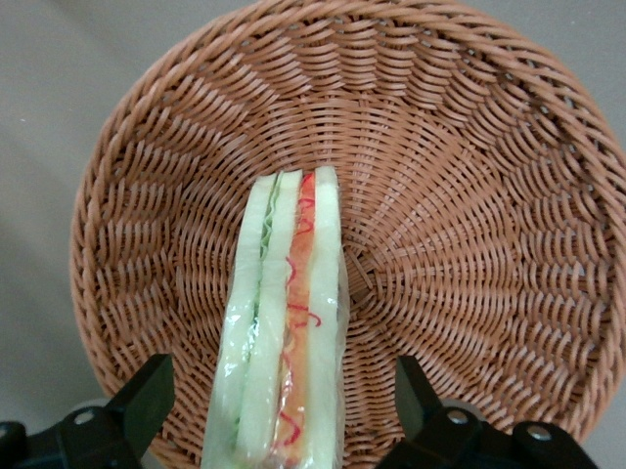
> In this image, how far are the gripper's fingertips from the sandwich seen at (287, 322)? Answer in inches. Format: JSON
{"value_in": 0.7}
